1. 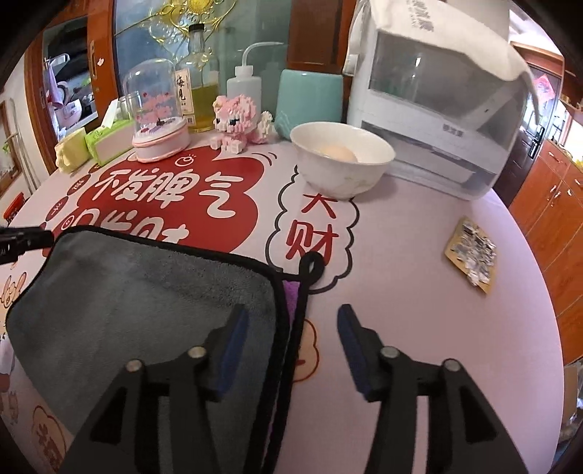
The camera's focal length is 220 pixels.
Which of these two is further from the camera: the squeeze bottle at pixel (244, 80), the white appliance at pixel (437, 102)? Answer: the squeeze bottle
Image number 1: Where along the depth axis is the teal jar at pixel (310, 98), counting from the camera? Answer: roughly 275 millimeters
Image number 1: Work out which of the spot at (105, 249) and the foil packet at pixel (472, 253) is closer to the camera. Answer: the spot at (105, 249)
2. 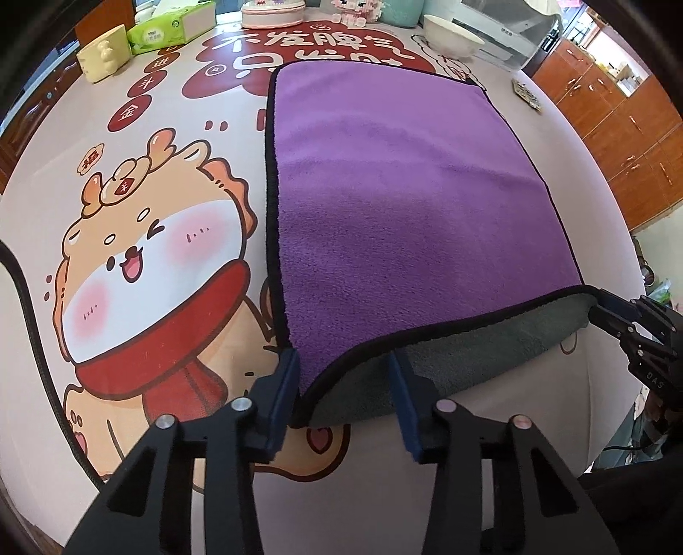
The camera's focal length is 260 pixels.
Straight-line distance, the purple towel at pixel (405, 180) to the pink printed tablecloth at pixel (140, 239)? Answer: roughly 190 millimeters
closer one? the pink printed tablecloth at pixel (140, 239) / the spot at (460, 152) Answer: the pink printed tablecloth at pixel (140, 239)
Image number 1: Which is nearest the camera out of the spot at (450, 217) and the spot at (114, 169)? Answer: the spot at (450, 217)
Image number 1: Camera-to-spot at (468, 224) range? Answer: roughly 235 millimeters
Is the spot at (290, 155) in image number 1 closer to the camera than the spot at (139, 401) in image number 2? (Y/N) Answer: N
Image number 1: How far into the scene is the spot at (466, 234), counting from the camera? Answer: roughly 218 millimeters
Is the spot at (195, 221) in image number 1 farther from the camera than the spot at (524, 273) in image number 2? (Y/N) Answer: Y
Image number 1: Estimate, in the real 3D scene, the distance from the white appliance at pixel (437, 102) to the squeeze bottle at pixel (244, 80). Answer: roughly 301 millimeters
